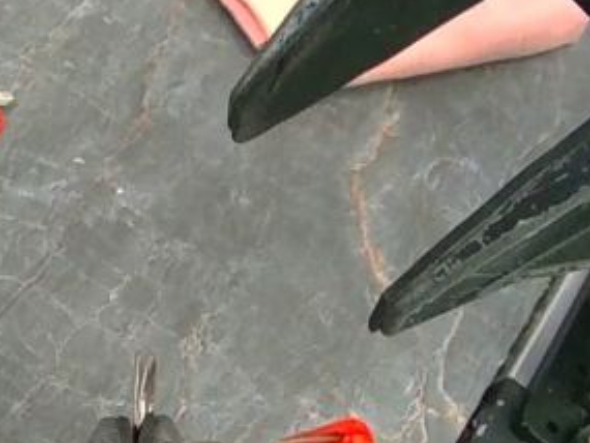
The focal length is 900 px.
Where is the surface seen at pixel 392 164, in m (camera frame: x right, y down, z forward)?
(0.049, -0.029, 0.493)

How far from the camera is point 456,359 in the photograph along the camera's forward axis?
1.444 ft

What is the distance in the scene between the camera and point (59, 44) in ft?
1.471

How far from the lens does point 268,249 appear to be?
43.1 centimetres

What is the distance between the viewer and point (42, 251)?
38.3 centimetres

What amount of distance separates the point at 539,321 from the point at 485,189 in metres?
0.080

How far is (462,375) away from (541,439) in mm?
45

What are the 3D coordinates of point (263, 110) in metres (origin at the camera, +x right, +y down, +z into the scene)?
(-0.007, -0.021, 0.174)

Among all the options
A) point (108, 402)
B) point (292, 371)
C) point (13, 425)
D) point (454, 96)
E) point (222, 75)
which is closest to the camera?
point (13, 425)

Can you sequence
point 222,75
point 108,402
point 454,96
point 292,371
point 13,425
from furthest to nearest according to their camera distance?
point 454,96, point 222,75, point 292,371, point 108,402, point 13,425

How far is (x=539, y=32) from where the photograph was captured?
0.568 m

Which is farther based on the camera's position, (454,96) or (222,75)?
(454,96)

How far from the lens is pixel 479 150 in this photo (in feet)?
1.720

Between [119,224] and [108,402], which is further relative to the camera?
[119,224]

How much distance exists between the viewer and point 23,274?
1.227ft

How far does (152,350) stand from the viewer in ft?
1.243

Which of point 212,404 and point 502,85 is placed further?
point 502,85

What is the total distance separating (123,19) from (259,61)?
326 millimetres

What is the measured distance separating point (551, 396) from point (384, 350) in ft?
0.273

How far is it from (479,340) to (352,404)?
83mm

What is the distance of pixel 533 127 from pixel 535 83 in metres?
0.035

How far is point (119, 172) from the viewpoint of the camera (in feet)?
1.382

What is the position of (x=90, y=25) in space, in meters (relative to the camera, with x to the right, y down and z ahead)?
(-0.107, -0.100, 0.463)
